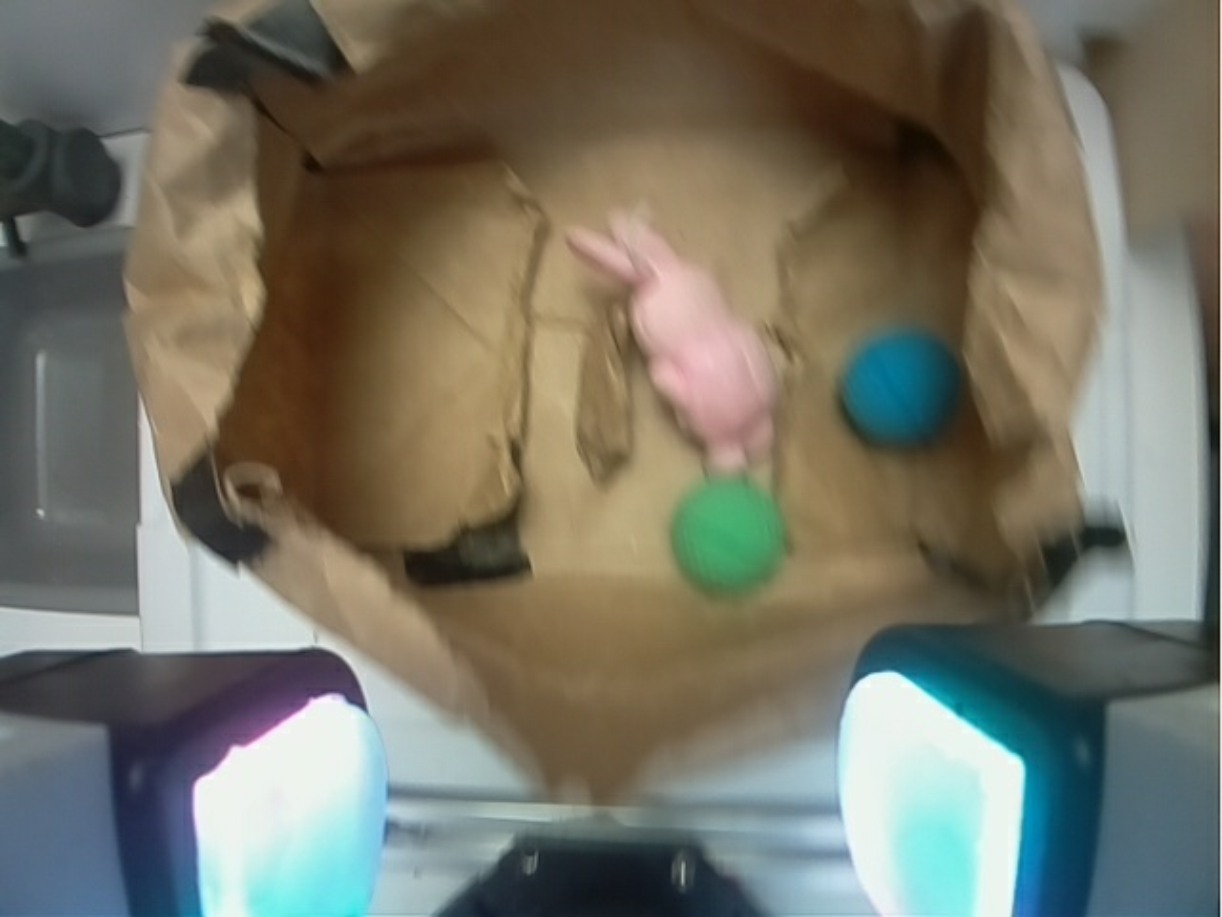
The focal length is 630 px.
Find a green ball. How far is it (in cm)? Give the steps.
Location: (728, 526)
Edge pixels: (728, 478), (728, 593)
Apparent size = 593 − 478 = 115 px
Real size ≈ 4.0 cm
Depth = focal length × real size / apparent size = 630 × 4.0 / 115 = 21.9 cm
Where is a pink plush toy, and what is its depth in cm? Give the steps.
Location: (711, 367)
Edge pixels: (618, 215), (763, 455)
Apparent size = √((763 − 618)² + (455 − 215)²) = 280 px
Real size ≈ 10.3 cm
Depth = focal length × real size / apparent size = 630 × 10.3 / 280 = 23.2 cm
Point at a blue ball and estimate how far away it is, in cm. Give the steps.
Location: (902, 383)
Edge pixels: (901, 329), (901, 446)
Apparent size = 446 − 329 = 117 px
Real size ≈ 4.0 cm
Depth = focal length × real size / apparent size = 630 × 4.0 / 117 = 21.5 cm
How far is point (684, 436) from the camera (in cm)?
24.5
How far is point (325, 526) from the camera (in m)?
0.25
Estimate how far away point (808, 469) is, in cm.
23.8
